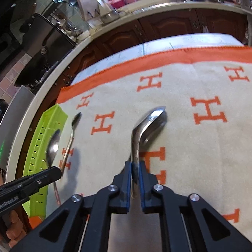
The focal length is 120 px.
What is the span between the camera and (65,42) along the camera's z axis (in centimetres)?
60.3

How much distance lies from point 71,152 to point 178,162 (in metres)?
0.198

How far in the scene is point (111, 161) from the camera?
6.43 inches

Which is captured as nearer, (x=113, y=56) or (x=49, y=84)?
(x=113, y=56)

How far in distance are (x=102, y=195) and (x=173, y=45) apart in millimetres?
374

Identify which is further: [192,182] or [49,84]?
[49,84]

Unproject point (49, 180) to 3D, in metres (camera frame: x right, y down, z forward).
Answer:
(-0.108, 0.073, 0.127)

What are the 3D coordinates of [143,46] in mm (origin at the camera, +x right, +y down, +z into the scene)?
(52, -276, 338)

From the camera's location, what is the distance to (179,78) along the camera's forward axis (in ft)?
0.594

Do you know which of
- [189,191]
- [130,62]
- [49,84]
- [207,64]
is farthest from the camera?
[49,84]

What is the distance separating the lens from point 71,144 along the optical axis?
0.233 m

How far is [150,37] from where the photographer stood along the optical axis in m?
0.603

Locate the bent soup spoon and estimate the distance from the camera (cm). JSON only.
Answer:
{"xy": [149, 124], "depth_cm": 13.3}

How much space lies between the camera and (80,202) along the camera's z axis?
60 mm

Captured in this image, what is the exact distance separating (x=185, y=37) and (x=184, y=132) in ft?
1.133

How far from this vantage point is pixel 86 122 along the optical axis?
242mm

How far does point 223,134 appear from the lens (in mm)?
105

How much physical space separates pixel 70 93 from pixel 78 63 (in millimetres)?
329
